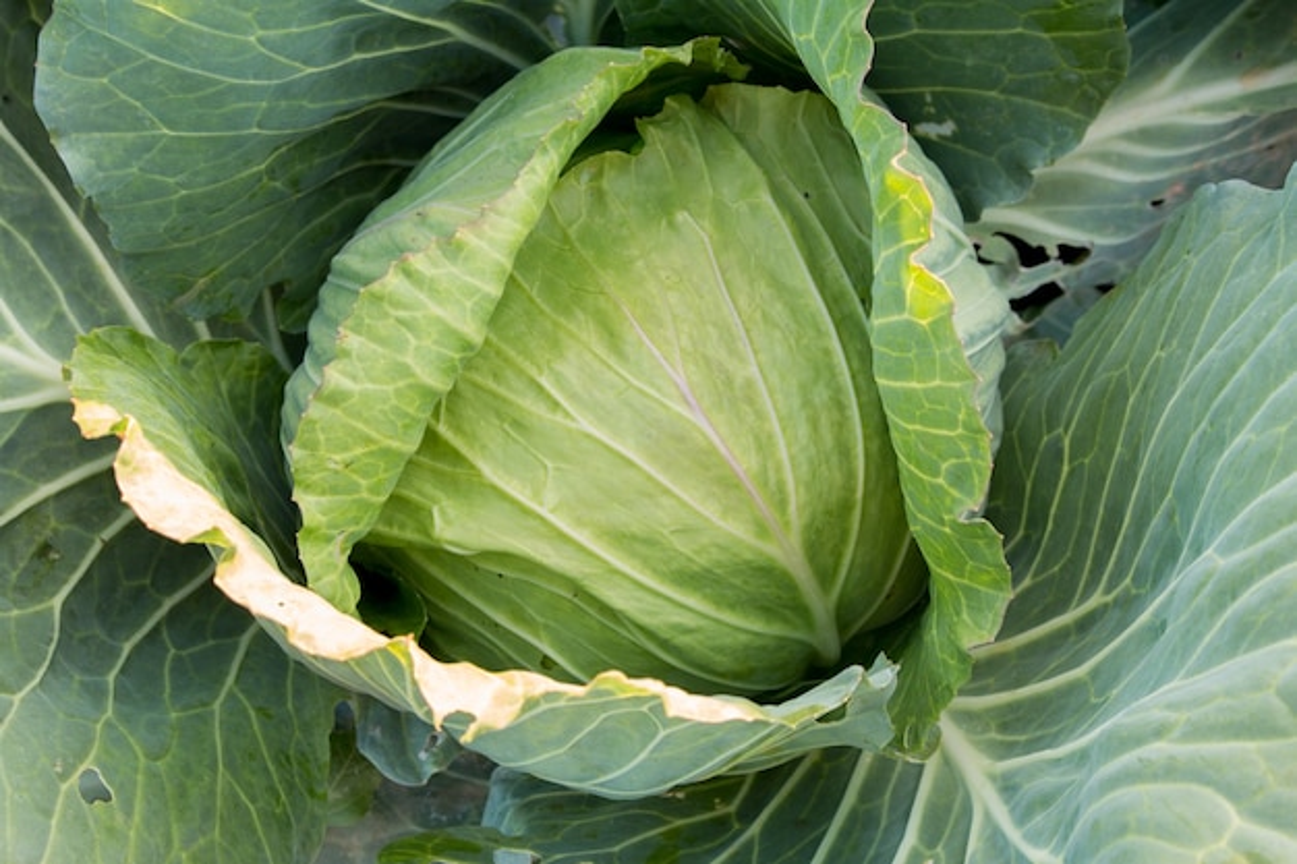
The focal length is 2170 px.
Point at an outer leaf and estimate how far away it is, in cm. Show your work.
Location: (394, 668)
Opposite edges: (77, 413), (879, 742)
Apparent span = √((879 - 77)² + (742 - 413)²) = 867 px
Real span ≈ 22.4 cm
Distance from the camera = focal length · real span / apparent span = 2170 · 22.4 / 867 = 56.1 cm
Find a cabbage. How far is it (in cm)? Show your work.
Location: (672, 421)
Opposite edges: (577, 678), (792, 94)
Apparent span = √((792 - 577)² + (678 - 94)²) = 622 px
Real span ≈ 18.1 cm
Distance from the camera = focal length · real span / apparent span = 2170 · 18.1 / 622 = 63.1 cm
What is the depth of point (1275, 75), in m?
0.757
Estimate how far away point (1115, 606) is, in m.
0.631
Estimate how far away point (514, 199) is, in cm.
57.2
